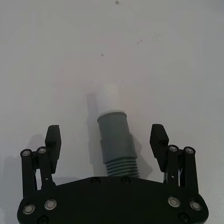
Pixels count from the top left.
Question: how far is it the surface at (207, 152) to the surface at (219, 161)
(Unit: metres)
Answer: It comes to 0.014 metres.

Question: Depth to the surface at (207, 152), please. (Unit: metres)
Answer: Roughly 0.216 metres from the viewpoint.

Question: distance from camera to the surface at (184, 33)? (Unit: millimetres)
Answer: Roughly 282 millimetres from the viewpoint.

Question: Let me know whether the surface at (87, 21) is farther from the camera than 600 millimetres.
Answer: no

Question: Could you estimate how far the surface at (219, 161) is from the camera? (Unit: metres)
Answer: Approximately 0.213 metres.

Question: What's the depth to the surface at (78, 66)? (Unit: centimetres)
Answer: About 25.2 centimetres.

